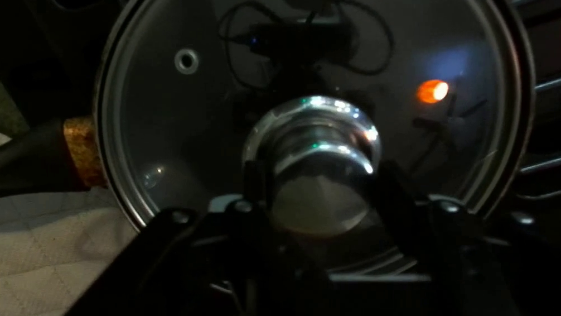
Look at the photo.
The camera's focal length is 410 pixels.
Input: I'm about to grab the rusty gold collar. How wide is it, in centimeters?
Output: about 1.3cm
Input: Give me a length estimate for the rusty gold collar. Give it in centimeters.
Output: about 3.5cm
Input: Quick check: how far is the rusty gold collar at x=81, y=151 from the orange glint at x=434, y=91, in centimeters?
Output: about 16.5cm
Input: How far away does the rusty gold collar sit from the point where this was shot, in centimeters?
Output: about 19.3cm
